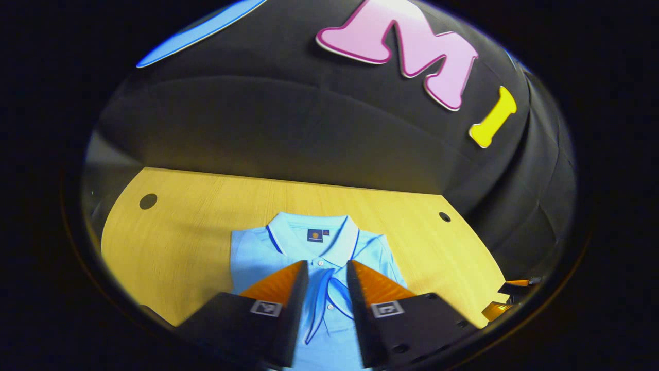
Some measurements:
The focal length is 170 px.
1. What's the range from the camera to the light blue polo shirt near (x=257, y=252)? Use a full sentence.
Looking through the camera, the light blue polo shirt near (x=257, y=252) is about 211 mm away.
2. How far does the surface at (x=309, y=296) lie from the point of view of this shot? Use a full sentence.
The photo places the surface at (x=309, y=296) at a depth of 174 mm.
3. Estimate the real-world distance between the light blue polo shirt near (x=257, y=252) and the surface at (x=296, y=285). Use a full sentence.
Taking depth into account, the light blue polo shirt near (x=257, y=252) and the surface at (x=296, y=285) are 140 mm apart.
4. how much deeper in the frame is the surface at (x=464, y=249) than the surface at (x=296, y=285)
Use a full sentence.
From the camera, the surface at (x=464, y=249) is more distant than the surface at (x=296, y=285) by 219 mm.
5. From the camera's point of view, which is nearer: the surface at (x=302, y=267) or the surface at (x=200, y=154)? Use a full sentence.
Of the surface at (x=302, y=267) and the surface at (x=200, y=154), the one in front from the camera's view is the surface at (x=302, y=267).
